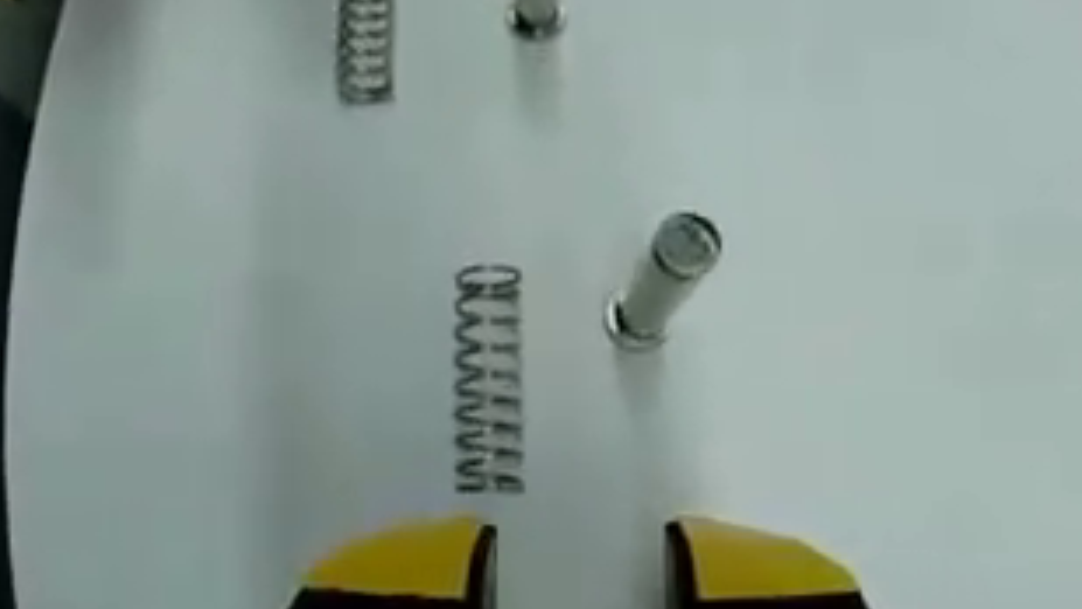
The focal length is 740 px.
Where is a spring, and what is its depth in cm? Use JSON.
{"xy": [491, 306], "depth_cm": 17.8}
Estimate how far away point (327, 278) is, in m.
0.180
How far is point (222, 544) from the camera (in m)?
0.154
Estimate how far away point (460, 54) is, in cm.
20.5
